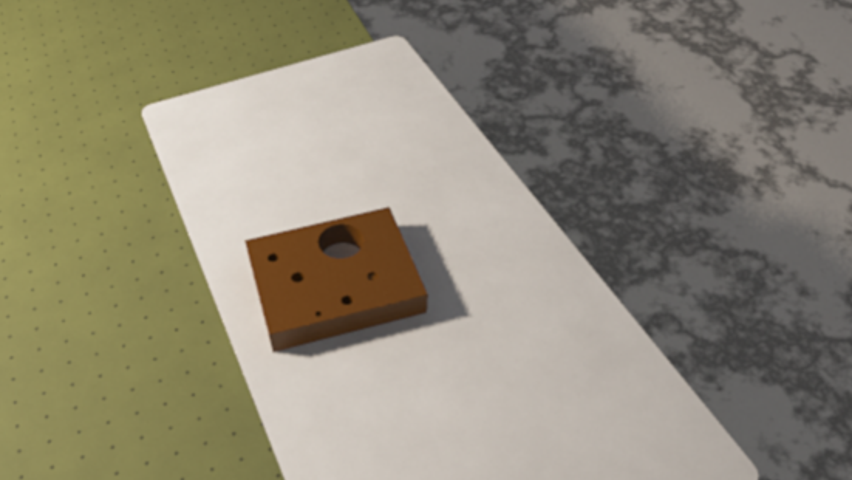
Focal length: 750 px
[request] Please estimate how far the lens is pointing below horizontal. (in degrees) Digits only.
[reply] 49
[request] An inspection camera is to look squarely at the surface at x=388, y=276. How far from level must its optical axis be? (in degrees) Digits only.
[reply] 90
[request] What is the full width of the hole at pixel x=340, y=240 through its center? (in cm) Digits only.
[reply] 4
